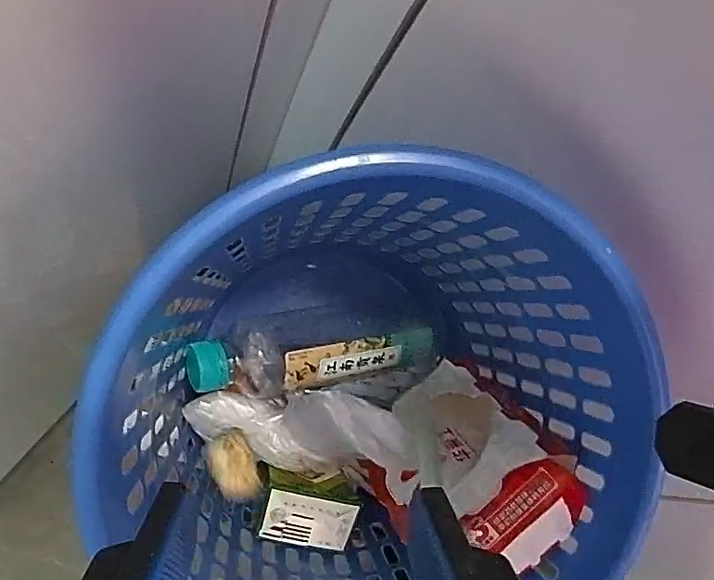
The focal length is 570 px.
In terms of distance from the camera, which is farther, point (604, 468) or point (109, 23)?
point (604, 468)

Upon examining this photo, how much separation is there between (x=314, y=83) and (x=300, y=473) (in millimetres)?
252

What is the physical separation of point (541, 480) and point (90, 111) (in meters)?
0.263

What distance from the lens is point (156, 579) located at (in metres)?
0.078

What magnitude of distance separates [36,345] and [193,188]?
0.153 meters

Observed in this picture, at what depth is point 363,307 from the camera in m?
0.416

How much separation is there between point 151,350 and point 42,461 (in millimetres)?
524

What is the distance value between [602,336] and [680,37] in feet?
0.440

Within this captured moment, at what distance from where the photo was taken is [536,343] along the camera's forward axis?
0.994 feet

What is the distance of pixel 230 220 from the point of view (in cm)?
19.3

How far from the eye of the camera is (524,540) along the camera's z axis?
25.5cm

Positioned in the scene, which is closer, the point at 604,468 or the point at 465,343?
the point at 604,468

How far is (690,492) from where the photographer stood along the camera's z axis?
0.357m

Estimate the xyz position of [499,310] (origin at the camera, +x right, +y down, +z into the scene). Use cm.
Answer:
(8.3, 1.1, 32.8)

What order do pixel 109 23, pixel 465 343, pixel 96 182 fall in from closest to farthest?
pixel 109 23 → pixel 96 182 → pixel 465 343

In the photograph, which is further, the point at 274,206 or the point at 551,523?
the point at 551,523

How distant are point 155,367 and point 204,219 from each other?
103mm

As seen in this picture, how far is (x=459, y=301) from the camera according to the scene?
1.230 feet

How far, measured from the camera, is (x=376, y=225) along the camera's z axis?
1.037 feet

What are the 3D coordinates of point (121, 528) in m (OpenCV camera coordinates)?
(-0.093, 0.094, 0.200)

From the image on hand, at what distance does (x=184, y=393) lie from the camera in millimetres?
353

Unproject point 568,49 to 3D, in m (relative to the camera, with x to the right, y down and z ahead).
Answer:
(0.091, -0.104, 0.218)

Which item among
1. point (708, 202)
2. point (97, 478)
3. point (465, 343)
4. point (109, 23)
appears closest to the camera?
point (109, 23)
